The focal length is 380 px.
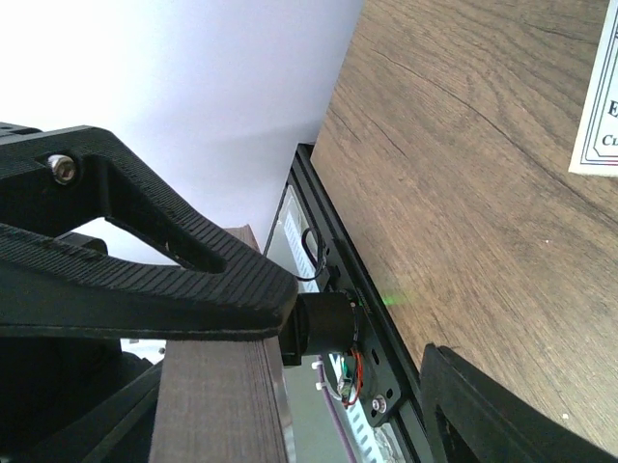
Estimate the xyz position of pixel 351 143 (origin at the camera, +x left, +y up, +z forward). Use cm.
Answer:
(-5.1, 10.2, 43.4)

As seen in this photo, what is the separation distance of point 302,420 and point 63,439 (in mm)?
515

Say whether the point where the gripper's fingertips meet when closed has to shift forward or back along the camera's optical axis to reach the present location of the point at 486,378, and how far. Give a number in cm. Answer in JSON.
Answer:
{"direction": "back", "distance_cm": 2.4}

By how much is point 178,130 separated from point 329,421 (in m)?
0.425

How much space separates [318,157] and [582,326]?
382 millimetres

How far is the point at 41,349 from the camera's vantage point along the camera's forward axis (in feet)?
0.360

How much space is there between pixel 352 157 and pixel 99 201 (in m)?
0.356

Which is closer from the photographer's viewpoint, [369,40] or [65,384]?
[65,384]

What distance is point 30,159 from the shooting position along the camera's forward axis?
0.082 meters

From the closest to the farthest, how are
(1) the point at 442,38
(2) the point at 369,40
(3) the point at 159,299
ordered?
(3) the point at 159,299, (1) the point at 442,38, (2) the point at 369,40

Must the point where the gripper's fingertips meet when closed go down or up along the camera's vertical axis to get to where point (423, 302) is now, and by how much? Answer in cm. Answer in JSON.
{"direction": "down", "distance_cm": 2.4}

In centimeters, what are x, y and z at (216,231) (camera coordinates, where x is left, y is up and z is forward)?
(2.1, 0.0, 8.7)

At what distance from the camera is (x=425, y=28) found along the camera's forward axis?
0.321 m

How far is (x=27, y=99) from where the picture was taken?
444mm

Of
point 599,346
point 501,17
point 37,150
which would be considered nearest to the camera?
point 37,150

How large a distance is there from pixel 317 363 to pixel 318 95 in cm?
36.5

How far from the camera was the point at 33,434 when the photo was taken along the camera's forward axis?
108 millimetres

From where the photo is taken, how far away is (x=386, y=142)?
1.204ft

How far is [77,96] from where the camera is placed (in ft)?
1.497

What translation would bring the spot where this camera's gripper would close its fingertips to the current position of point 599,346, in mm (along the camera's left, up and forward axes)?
(-144, -23, 91)

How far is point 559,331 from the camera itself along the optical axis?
0.204 meters

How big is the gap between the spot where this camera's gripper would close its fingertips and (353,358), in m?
0.304

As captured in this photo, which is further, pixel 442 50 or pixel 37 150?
pixel 442 50

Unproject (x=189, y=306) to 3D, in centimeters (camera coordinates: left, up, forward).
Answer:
(2.1, -1.3, 6.6)

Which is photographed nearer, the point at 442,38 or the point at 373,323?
the point at 442,38

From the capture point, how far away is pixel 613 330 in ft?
0.592
